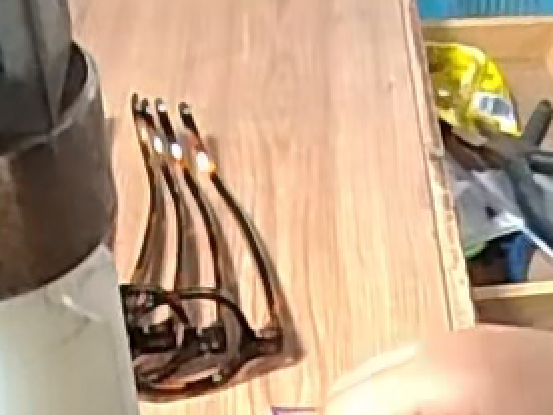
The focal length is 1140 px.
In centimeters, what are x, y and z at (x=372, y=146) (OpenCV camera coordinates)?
(4.3, -2.7, 51.0)

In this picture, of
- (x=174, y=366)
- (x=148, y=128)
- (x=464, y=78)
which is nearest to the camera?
(x=174, y=366)

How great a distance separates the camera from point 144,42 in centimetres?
59.4

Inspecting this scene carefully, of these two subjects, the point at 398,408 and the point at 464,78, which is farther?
the point at 464,78

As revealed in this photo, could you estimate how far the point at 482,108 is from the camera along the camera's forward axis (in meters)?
0.680

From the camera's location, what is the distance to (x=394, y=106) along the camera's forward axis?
20.88 inches

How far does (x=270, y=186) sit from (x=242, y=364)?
107mm

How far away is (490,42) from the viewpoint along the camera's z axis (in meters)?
0.729

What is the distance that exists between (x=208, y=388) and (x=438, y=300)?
0.094 metres

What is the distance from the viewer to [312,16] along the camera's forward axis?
1.966 feet

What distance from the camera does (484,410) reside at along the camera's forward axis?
31.2 centimetres

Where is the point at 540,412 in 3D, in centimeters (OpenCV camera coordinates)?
(7.1, 5.5, 30.9)

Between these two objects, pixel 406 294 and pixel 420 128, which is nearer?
pixel 406 294

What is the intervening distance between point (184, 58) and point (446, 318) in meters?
0.220

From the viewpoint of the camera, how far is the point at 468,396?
31.4 centimetres

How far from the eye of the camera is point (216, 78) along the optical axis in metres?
0.558

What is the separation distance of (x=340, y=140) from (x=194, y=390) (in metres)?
0.158

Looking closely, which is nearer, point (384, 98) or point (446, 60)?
point (384, 98)

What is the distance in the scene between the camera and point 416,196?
483 millimetres

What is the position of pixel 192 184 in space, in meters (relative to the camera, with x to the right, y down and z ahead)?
(-0.036, -0.010, 0.484)

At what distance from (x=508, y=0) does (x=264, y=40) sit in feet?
1.791

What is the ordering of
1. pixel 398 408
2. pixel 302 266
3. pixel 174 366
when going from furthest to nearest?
pixel 302 266 → pixel 174 366 → pixel 398 408

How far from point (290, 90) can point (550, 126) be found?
0.229 m
